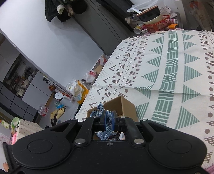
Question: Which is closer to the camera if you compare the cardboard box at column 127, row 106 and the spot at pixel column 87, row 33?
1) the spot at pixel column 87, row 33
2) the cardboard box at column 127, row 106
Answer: 2

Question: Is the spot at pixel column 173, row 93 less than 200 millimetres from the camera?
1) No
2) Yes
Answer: 1

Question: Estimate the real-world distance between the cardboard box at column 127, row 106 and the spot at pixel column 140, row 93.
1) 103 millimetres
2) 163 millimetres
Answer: 1

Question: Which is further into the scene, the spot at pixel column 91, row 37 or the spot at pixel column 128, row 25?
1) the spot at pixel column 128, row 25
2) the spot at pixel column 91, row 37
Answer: 2

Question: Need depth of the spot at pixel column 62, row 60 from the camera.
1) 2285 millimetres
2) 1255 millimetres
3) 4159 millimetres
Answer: 2

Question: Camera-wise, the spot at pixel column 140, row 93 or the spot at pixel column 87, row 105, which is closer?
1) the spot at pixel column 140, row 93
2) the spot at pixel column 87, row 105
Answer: 1

